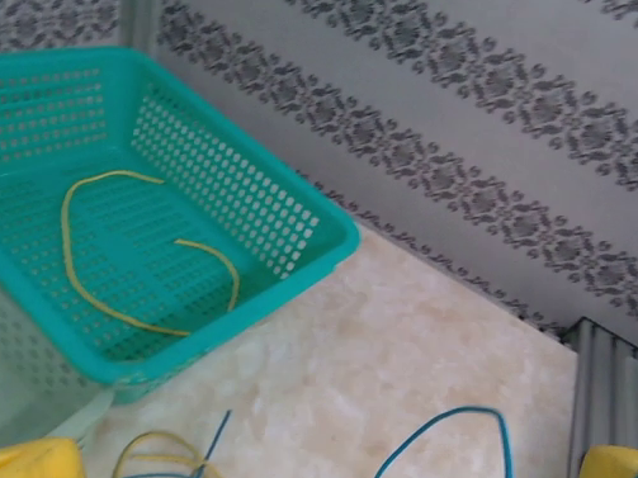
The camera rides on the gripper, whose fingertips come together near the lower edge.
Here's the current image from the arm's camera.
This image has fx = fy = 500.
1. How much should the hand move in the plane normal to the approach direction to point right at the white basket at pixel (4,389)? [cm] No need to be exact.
left: 23 centimeters, down: 15 centimeters
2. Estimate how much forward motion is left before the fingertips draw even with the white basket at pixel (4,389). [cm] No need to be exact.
about 21 centimeters
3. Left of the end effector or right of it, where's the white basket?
left
